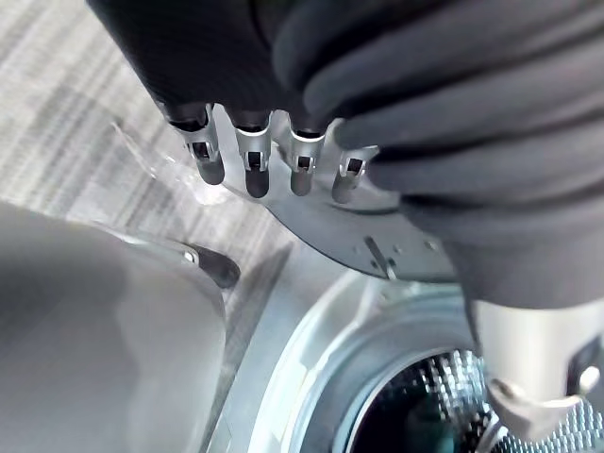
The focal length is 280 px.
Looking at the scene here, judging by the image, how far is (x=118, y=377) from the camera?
14.1 centimetres

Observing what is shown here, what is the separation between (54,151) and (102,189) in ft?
0.303

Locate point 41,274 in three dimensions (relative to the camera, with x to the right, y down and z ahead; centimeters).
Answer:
(-12.1, 1.7, 12.9)

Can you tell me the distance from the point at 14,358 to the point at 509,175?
16.5 cm

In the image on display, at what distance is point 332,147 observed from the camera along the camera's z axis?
0.655 ft

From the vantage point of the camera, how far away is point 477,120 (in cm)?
4.4

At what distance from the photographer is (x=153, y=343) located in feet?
0.548

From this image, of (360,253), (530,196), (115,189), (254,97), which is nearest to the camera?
(530,196)

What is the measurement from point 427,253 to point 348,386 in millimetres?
190

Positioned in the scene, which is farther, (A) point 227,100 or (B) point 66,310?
(B) point 66,310

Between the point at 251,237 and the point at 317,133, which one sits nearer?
the point at 317,133

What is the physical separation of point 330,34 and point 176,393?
7.91 inches

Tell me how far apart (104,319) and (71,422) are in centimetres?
4.5

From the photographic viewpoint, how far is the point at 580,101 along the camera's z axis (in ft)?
0.134

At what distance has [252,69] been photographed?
64 millimetres

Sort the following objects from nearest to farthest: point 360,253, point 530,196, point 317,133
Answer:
point 530,196, point 317,133, point 360,253

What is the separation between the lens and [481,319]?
0.066 m

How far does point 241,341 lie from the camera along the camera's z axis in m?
0.550

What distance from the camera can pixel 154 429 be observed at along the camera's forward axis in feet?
0.508

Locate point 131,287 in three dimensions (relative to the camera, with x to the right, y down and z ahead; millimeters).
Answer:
(-106, 30, 170)

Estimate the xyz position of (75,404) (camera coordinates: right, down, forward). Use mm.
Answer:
(-99, 71, 119)

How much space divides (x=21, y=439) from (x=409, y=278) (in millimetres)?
258

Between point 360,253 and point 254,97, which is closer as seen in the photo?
point 254,97
